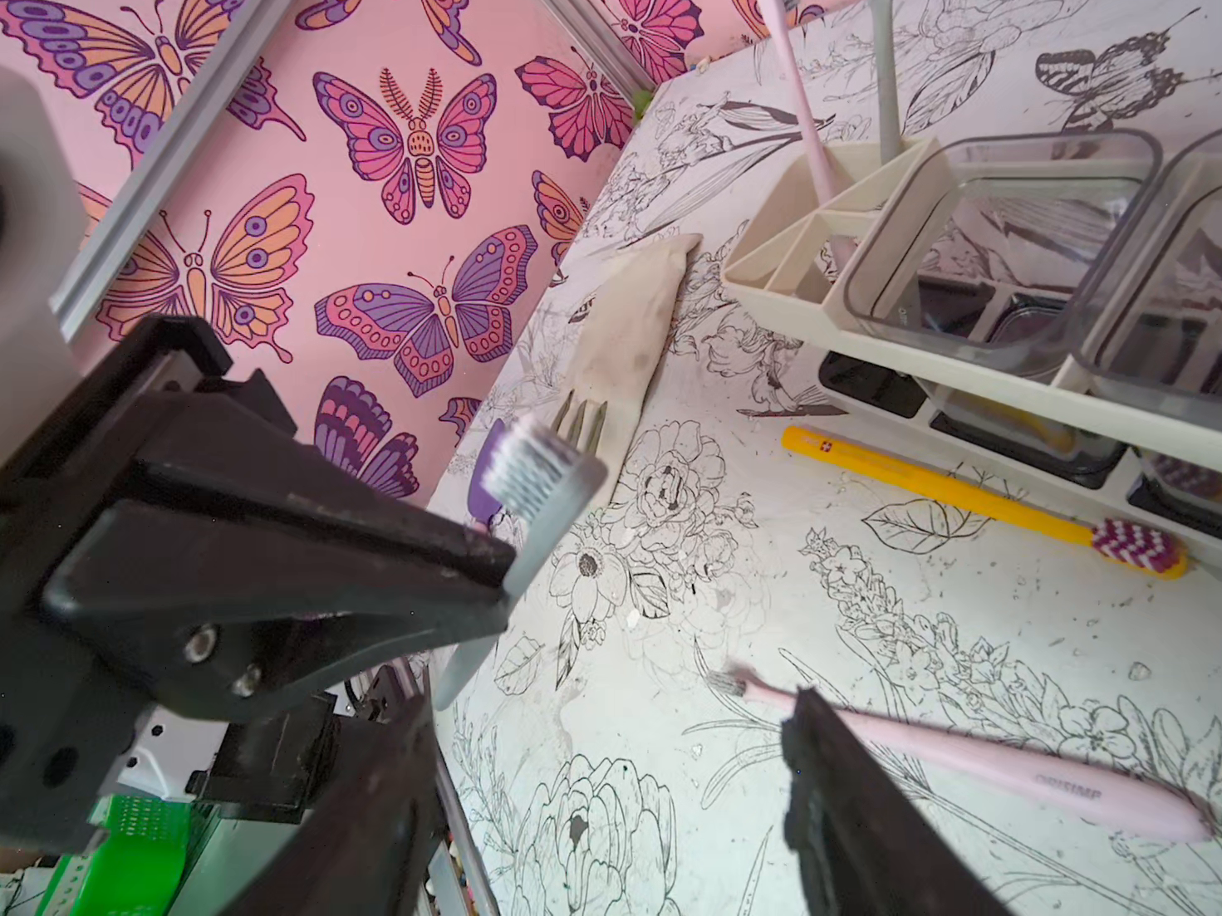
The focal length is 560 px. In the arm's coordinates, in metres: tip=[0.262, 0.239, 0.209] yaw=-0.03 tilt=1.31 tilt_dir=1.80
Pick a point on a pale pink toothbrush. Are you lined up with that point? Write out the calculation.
Pale pink toothbrush: pixel (991, 767)
Spot straight below the gripper: (1000, 849)
Error right in the image ≈ 0.008 m
Error up in the image ≈ 0.022 m
Image right, in the arm's axes = (cos(yaw), sin(yaw)) = (cos(-0.03), sin(-0.03)) = (1.000, -0.030)
Image up, in the arm's axes = (-sin(yaw), cos(yaw)) = (0.030, 1.000)
Move = error right × image right + error up × image up = 0.008 × (1.000, -0.030) + 0.022 × (0.030, 1.000) = (0.009, 0.022) m
New position = tip + move = (0.262, 0.239) + (0.009, 0.022) = (0.271, 0.261) m
Length of the move = √(0.009² + 0.022²) = 0.024 m
Lined up (within 0.02 m)? 0.024 ≥ 0.02, so no
